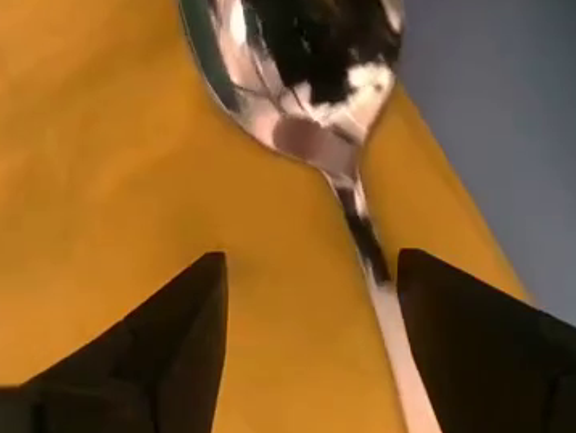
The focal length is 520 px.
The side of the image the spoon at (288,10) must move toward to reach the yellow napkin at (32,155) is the left.
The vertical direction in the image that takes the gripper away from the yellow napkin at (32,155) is down.
